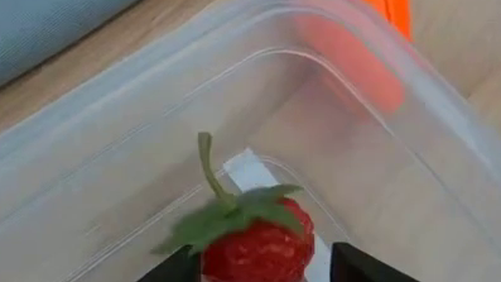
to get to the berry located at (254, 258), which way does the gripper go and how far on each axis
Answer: Head 0.004 meters left, 0.003 meters up and 0.005 meters back.
